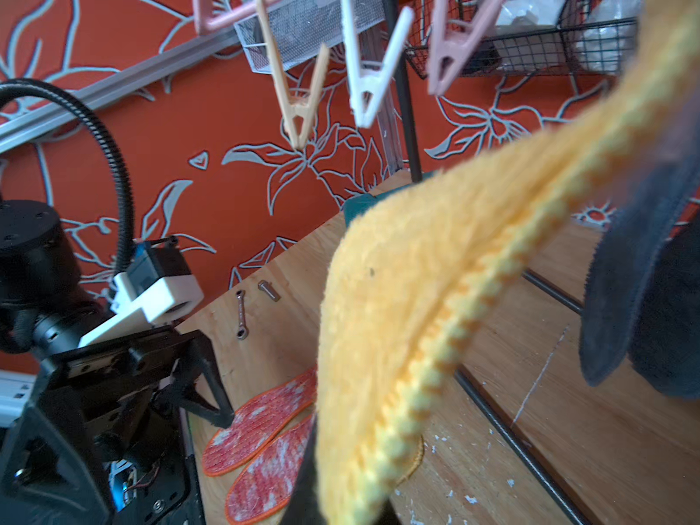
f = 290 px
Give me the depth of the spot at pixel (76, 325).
234mm

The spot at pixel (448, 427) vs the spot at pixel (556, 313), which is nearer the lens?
The spot at pixel (448, 427)

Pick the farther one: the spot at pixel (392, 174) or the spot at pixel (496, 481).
The spot at pixel (392, 174)

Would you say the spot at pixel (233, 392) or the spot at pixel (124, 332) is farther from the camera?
The spot at pixel (233, 392)

